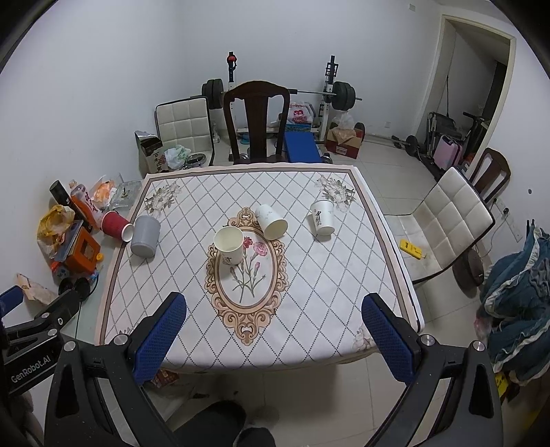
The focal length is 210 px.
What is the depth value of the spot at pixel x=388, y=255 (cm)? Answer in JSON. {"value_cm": 57.6}
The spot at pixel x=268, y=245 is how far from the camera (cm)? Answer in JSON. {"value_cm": 59.3}
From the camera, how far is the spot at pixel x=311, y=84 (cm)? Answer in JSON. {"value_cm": 191.2}
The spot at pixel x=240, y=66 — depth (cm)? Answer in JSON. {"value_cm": 168.0}
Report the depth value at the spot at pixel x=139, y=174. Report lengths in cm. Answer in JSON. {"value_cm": 110.8}
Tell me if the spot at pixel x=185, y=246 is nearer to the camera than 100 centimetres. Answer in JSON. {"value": true}
